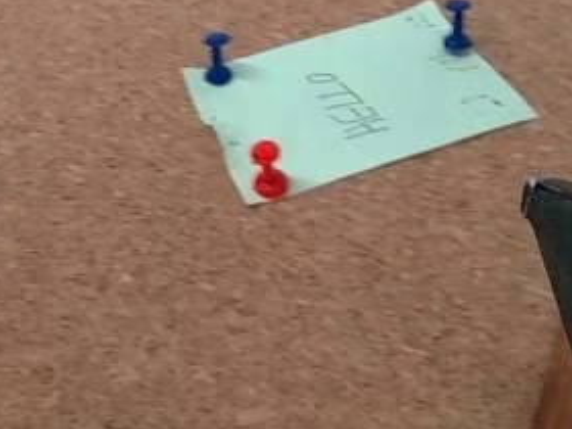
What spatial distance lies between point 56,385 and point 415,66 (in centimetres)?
12.0

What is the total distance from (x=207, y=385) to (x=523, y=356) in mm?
59

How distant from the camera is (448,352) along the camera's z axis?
15.8 centimetres

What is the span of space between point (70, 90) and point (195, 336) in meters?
0.083

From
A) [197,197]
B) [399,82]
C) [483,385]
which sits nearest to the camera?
[483,385]

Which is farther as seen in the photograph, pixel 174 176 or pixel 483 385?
pixel 174 176

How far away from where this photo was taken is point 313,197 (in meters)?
0.183

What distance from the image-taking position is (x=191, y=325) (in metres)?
0.161

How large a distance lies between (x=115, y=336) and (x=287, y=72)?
0.087m

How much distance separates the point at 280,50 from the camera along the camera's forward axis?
0.709 feet

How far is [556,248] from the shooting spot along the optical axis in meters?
0.100

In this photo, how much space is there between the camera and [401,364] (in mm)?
157

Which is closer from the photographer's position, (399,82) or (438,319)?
(438,319)

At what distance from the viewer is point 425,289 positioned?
16.7cm

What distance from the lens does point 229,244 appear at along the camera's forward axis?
0.571 feet

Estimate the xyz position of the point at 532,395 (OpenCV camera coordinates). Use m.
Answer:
(0.043, 0.032, 0.153)

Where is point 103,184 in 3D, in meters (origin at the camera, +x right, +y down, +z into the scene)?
(-0.043, -0.007, 0.185)
